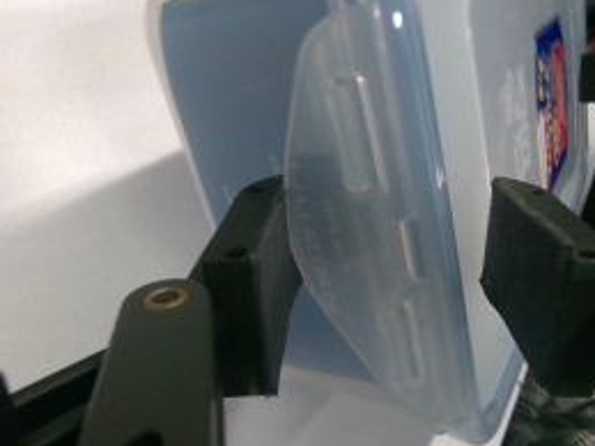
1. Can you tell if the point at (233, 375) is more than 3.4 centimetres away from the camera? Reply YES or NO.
YES
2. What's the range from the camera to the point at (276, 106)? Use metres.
0.118 metres
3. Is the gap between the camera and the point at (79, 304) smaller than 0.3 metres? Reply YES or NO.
YES
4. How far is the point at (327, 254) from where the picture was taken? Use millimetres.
120 millimetres
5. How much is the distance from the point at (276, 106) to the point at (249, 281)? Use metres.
0.052 metres
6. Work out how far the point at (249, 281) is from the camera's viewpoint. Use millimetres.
81 millimetres
